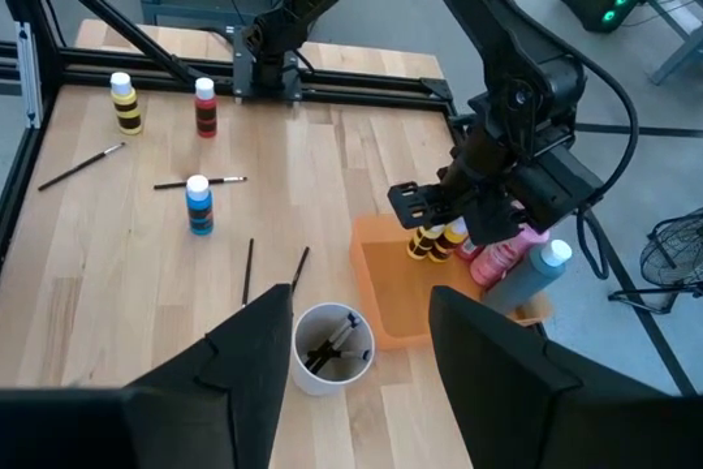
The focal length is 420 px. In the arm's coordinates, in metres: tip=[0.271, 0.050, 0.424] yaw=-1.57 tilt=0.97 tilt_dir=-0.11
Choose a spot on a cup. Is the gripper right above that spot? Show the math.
Cup: at (320, 319)
Going straight down, the gripper lands at: (268, 467)
Error right in the image ≈ 0.041 m
Error up in the image ≈ 0.136 m
Image right, in the arm's axes = (cos(yaw), sin(yaw)) = (cos(-1.57), sin(-1.57)) = (0.001, -1.000)
Image up, in the arm's axes = (-sin(yaw), cos(yaw)) = (1.000, 0.001)
Move = error right * image right + error up * image up = 0.041 * (0.001, -1.000) + 0.136 * (1.000, 0.001) = (0.136, -0.041) m
Goal = tip + move = (0.271, 0.050) + (0.136, -0.041) = (0.407, 0.009) m
Length of the move = sqrt(0.136^2 + (-0.041)^2) = 0.142 m
Lined up (within 0.02 m)? 0.142 >= 0.02, so no
